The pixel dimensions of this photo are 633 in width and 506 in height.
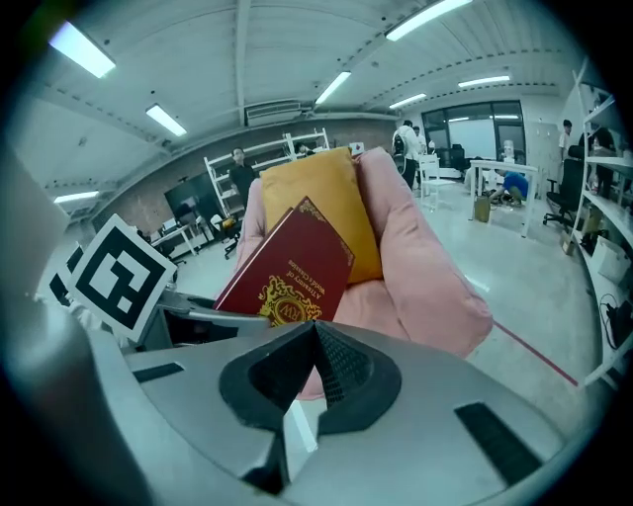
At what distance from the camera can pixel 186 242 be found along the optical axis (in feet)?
9.849

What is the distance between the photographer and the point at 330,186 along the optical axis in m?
0.464

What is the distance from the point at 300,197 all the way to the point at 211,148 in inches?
168.49

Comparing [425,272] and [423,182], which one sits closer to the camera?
[425,272]

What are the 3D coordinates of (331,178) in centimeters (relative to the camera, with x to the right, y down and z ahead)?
(5.0, -24.2, 46.7)

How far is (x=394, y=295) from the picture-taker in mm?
338

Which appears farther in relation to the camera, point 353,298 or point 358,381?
point 353,298

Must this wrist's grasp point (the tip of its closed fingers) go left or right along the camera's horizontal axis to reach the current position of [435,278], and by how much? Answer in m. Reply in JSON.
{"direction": "right", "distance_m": 0.223}

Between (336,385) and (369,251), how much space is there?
1.325 ft

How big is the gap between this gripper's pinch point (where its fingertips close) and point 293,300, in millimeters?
85

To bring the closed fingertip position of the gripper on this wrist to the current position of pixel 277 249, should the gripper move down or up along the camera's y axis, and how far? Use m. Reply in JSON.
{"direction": "up", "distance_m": 0.055}

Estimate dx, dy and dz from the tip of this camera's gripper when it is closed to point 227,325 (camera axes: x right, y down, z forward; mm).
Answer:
(-73, 15, 9)

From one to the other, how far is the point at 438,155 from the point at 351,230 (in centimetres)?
604.5

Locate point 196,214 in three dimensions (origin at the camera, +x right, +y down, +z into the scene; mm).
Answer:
(-2952, -885, 3031)

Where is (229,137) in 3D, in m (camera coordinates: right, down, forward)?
(-2.211, -2.891, 2.948)

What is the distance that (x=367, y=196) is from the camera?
511 mm

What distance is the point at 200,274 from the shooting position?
2.047m

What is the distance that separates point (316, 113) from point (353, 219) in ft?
15.327

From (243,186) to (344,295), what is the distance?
243.2 centimetres

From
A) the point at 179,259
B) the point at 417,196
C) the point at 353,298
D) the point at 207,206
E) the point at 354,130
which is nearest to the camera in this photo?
the point at 353,298

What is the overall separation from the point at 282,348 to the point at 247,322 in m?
0.076

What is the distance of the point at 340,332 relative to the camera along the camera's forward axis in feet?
0.294

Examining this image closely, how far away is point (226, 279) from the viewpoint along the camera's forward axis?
170.5 centimetres

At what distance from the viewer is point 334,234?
0.864ft

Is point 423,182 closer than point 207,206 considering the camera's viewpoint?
Yes

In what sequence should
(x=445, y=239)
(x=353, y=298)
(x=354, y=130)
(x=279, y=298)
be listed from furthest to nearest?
(x=354, y=130)
(x=445, y=239)
(x=353, y=298)
(x=279, y=298)

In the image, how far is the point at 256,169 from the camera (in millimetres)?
3187
